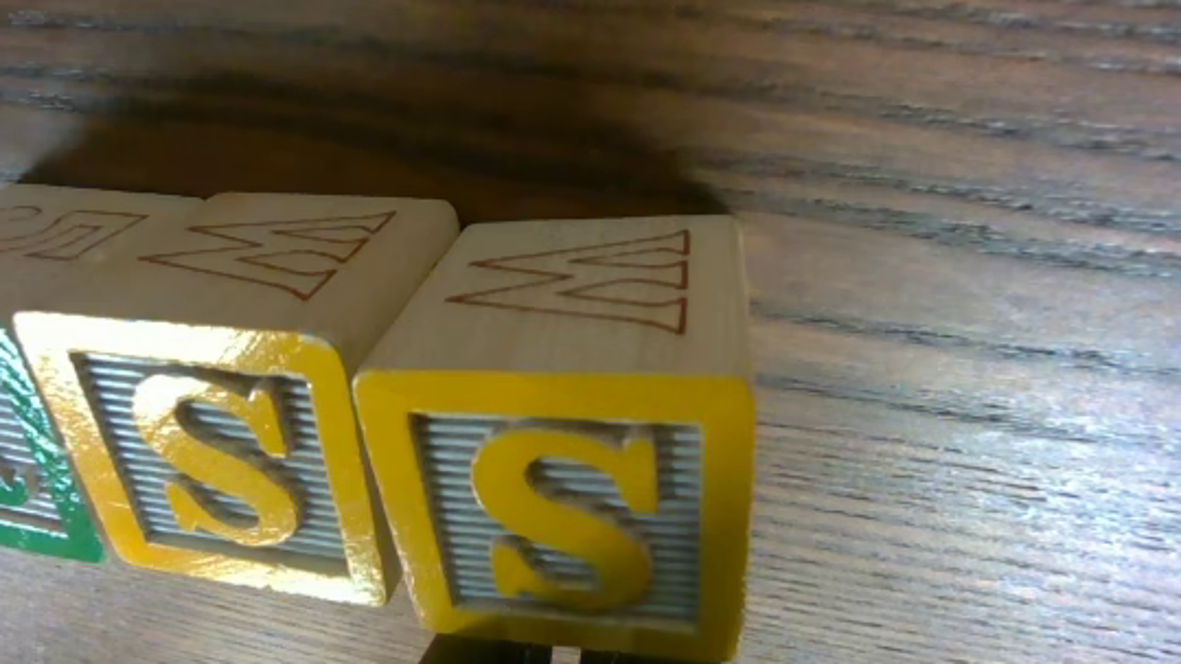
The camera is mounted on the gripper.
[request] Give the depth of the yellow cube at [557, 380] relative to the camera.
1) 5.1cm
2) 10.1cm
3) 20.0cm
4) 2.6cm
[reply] 1) 5.1cm
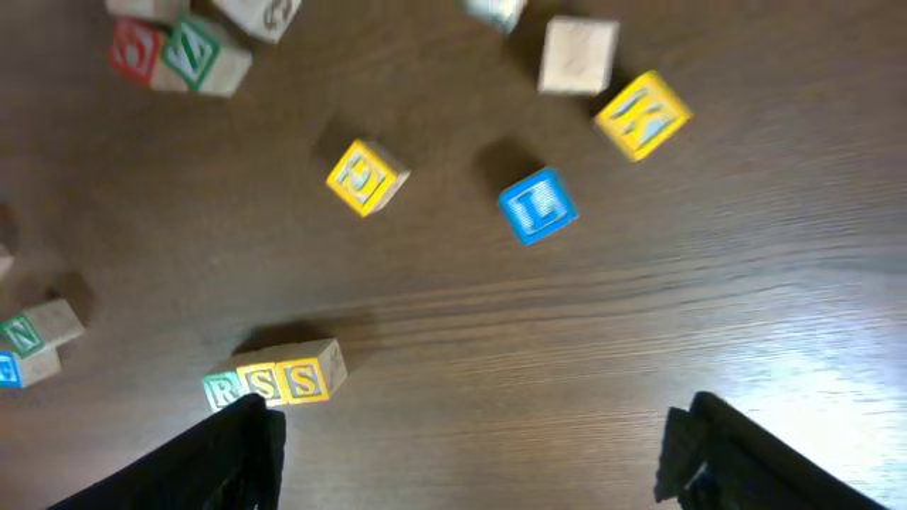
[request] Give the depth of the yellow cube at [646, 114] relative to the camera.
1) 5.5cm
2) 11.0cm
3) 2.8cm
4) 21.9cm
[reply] 4) 21.9cm
